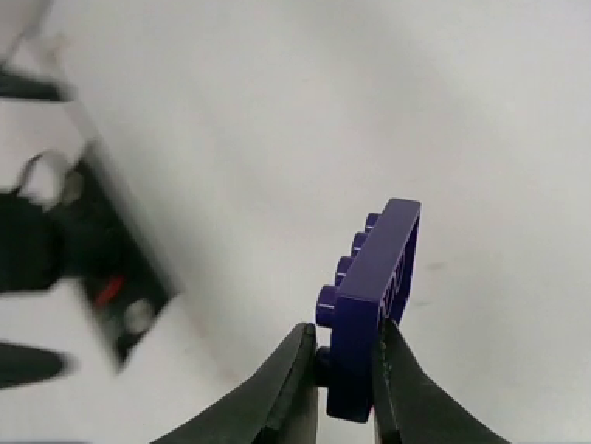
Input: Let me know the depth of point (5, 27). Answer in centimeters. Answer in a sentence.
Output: It's roughly 72.3 cm from the lens.
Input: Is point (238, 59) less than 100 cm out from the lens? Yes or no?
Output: yes
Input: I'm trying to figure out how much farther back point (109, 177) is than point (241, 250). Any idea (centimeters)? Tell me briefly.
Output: Roughly 11.9 cm.
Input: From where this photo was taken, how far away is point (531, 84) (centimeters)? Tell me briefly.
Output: Looks like 36.1 cm.
